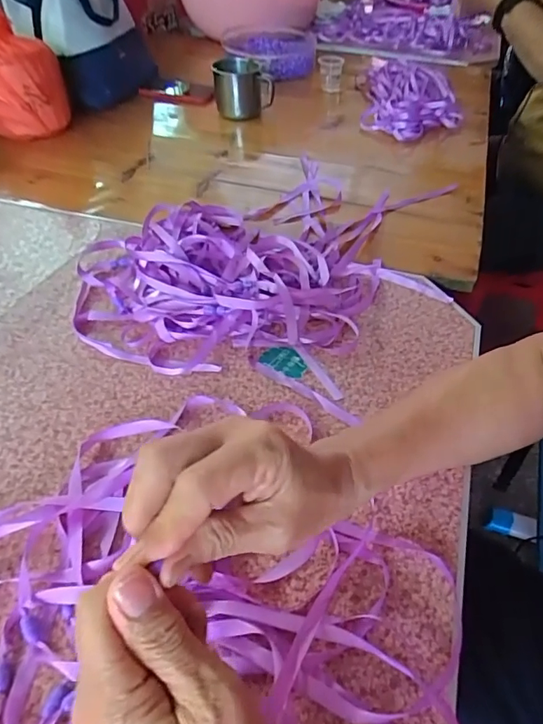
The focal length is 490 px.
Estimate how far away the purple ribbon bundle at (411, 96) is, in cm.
93.2
